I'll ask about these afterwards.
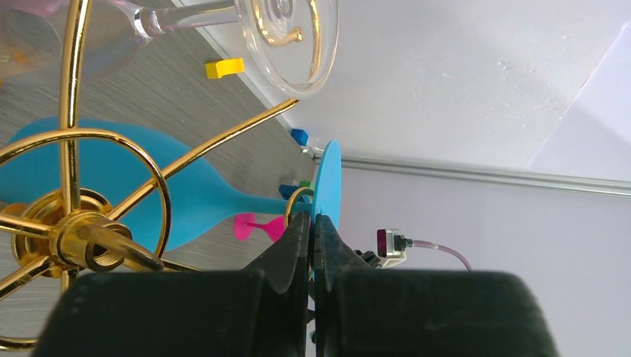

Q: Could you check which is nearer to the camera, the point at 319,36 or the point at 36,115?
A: the point at 319,36
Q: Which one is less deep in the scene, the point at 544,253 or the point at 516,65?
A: the point at 516,65
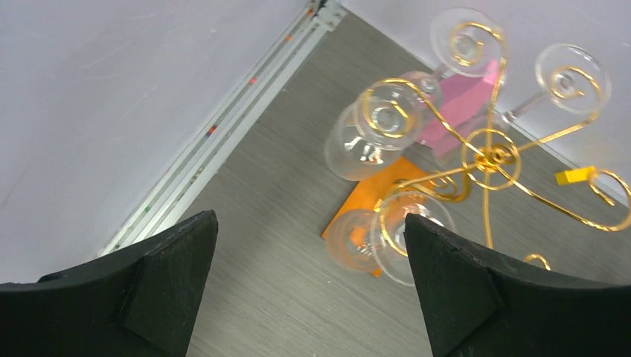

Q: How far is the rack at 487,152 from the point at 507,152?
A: around 1.8 centimeters
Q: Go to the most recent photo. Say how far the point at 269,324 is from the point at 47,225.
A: around 33.5 centimeters
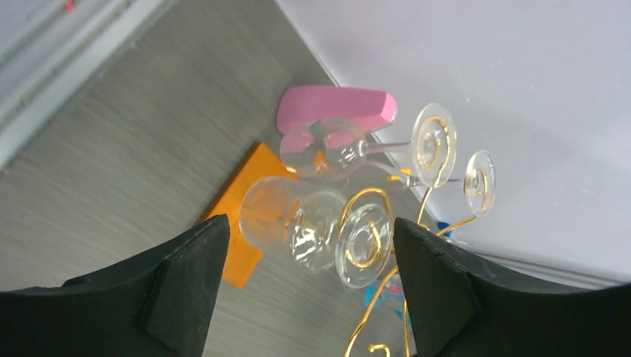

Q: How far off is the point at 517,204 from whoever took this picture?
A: around 78.4 centimeters
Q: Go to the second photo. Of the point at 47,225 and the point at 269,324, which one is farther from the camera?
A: the point at 269,324
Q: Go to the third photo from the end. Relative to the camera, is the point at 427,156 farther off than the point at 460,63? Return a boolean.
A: true
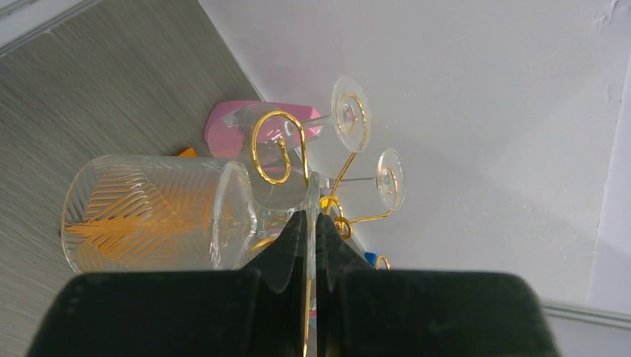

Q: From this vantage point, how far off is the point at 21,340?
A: around 36.1 centimeters
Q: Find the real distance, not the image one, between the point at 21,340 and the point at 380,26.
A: around 61.8 centimeters
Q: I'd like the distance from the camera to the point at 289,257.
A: around 9.1 centimeters
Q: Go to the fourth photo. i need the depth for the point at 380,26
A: around 49.7 centimeters
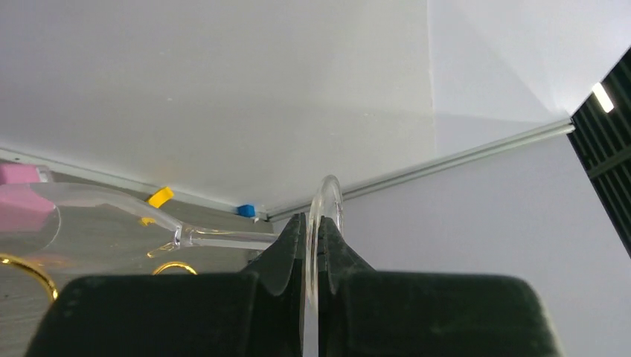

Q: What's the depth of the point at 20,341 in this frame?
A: around 39.4 centimeters
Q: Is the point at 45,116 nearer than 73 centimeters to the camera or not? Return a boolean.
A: true
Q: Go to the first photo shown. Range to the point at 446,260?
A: around 84.4 centimeters
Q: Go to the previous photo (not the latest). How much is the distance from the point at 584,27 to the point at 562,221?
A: around 41.8 centimeters
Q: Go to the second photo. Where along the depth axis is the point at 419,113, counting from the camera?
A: around 26.9 centimeters
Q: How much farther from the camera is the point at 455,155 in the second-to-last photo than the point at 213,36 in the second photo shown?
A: 19.8 centimeters
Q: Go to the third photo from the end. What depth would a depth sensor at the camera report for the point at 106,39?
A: around 39.1 centimeters
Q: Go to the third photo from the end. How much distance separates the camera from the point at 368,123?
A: around 48.0 centimeters
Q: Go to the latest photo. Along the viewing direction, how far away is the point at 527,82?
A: around 62.3 centimeters
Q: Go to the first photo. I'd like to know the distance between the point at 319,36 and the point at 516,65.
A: around 47.2 centimeters
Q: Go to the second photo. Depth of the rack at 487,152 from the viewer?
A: around 28.8 centimeters
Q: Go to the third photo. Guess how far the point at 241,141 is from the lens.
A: around 52.5 centimeters
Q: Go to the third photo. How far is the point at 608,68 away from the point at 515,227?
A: around 55.7 centimeters
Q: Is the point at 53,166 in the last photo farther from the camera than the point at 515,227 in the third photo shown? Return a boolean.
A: false
